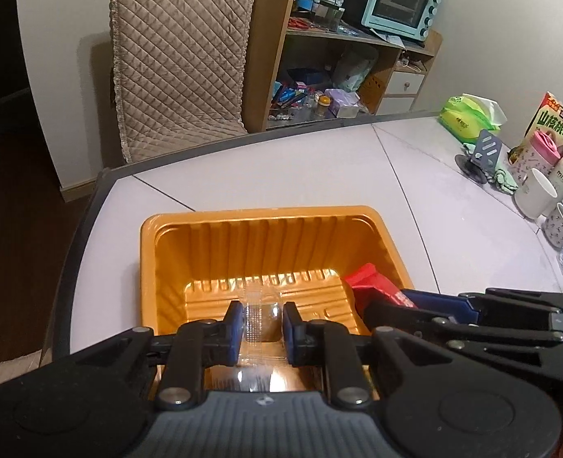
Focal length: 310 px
Question: If I'm looking through this camera, how far away is the spot at pixel x=466, y=30? I need it in millimetres.
Answer: 948 millimeters.

Question: How far do you reckon the spot at pixel x=377, y=19 is from the spot at pixel x=298, y=15? I need it in millimetres.
Answer: 339 millimeters.

Question: Is the spot at pixel x=93, y=406 more distant from the camera than 100 millimeters? Answer yes or no.
Answer: No.

Question: Which lies at a shorter distance from the camera: the spot at pixel x=377, y=19 or the spot at pixel x=415, y=130?
Answer: The spot at pixel x=415, y=130.

Question: Can you measure the spot at pixel x=93, y=406 to the spot at pixel x=466, y=30? I need it in millimetres.
Answer: 1557 millimeters.

